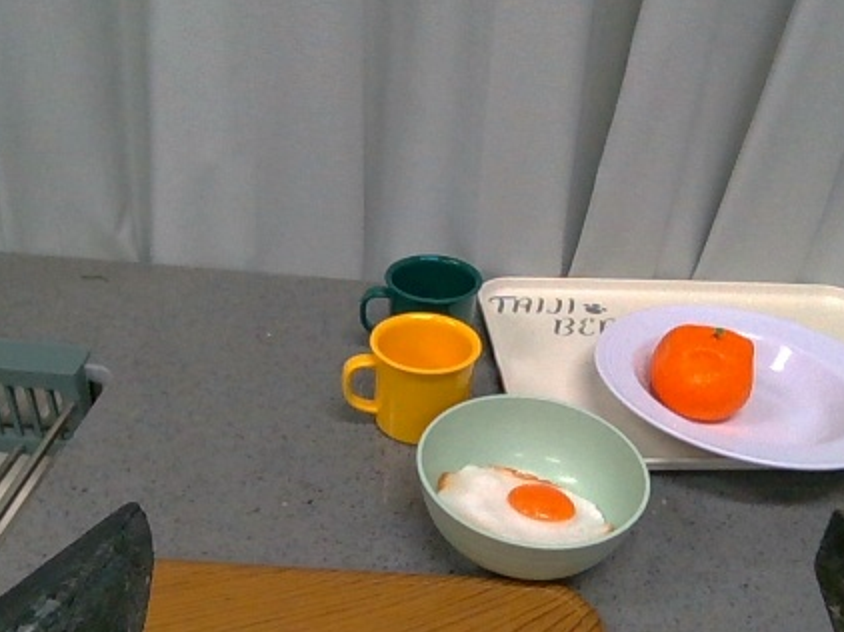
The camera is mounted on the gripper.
<question>In the robot's view, is the orange at column 705, row 375 wider than 6 in?
1. Yes 2. No</question>
<answer>2</answer>
<question>choose left or right: which way must the plate at column 827, row 417 move to be horizontally centred in the image?
1. right 2. left</question>
<answer>2</answer>
<question>To be centred horizontally in the shot, must the orange at column 705, row 375 move to the right or to the left?
1. right 2. left</question>
<answer>2</answer>
